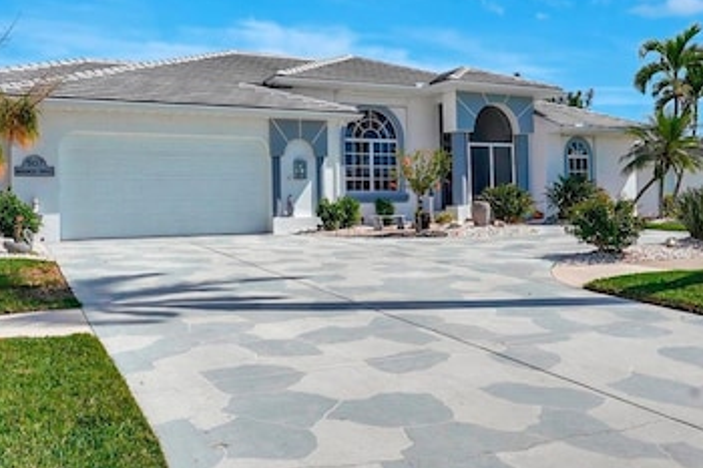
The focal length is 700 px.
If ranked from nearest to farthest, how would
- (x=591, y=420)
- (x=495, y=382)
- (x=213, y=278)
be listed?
(x=591, y=420) → (x=495, y=382) → (x=213, y=278)

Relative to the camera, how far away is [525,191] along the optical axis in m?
24.4

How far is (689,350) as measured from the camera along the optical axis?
20.3ft

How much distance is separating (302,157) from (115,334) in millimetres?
14620

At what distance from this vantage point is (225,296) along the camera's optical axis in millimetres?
9012

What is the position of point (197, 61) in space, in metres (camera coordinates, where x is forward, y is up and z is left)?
(23.92, 6.02, 5.34)

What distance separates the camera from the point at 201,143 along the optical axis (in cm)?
2000

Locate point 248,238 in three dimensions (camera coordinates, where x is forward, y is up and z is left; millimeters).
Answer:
(18839, -83, 2788)

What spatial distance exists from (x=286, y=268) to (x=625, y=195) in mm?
19761

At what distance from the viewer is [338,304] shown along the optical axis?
329 inches

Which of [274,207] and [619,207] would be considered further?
[274,207]

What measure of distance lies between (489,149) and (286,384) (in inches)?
835

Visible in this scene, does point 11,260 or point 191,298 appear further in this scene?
point 11,260

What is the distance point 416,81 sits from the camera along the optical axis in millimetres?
24426

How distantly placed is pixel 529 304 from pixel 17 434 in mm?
5817

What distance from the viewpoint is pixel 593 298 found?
28.8 feet

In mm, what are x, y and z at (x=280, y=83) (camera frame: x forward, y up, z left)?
(22885, 5013, 2370)

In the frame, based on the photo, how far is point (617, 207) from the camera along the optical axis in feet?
44.2

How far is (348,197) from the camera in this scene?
2158 cm

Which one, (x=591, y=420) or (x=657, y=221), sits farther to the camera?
(x=657, y=221)

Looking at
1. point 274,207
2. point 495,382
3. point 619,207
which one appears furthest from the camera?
point 274,207

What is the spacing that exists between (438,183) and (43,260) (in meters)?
12.5

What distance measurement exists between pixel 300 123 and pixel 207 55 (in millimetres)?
6091
